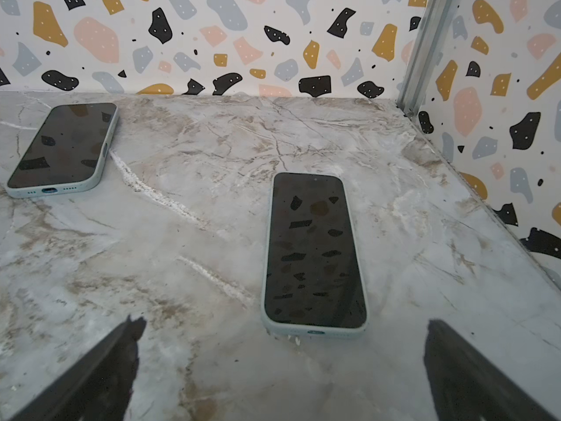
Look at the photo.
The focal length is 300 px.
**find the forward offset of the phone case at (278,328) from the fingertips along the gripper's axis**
6.5 centimeters

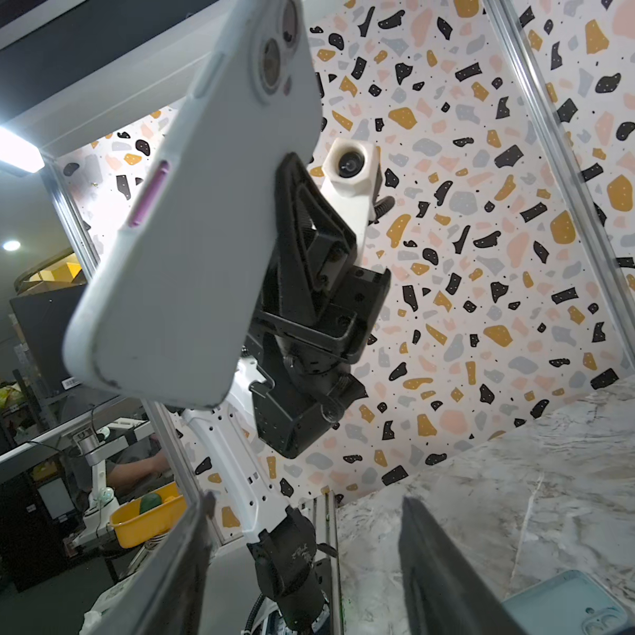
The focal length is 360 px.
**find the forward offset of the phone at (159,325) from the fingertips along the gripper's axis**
3.8 centimeters

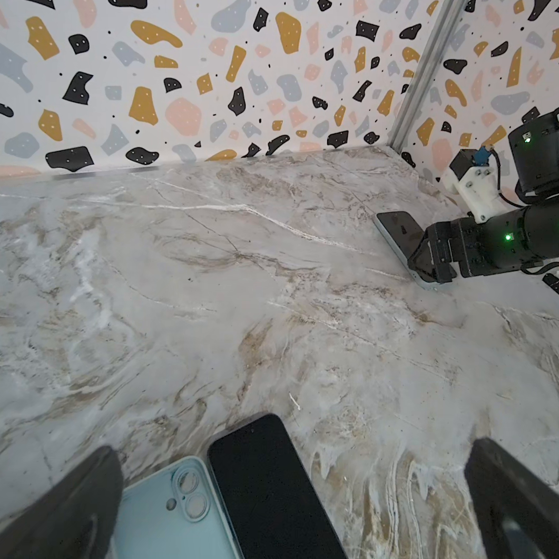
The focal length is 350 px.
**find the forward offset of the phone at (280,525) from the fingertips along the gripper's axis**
10.2 centimeters

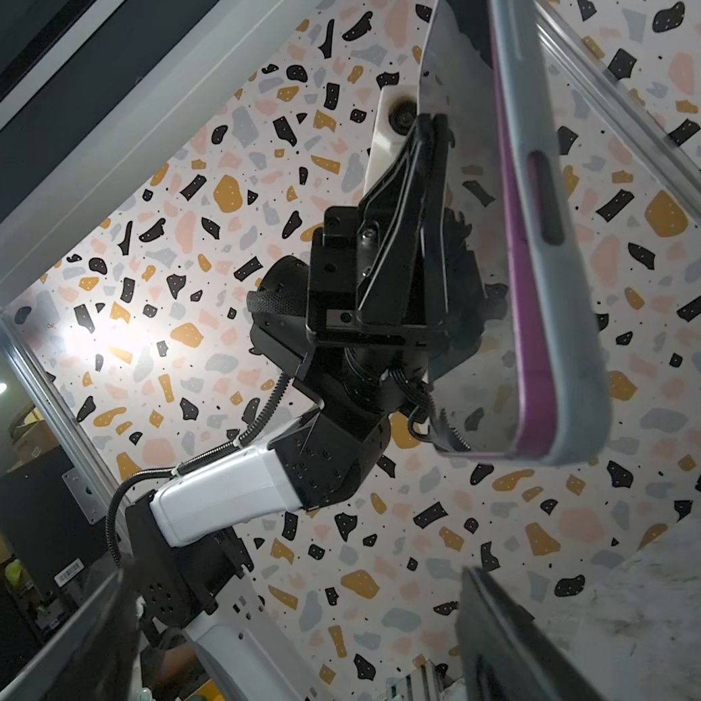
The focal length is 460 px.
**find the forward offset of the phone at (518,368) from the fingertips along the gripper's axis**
1.8 centimeters

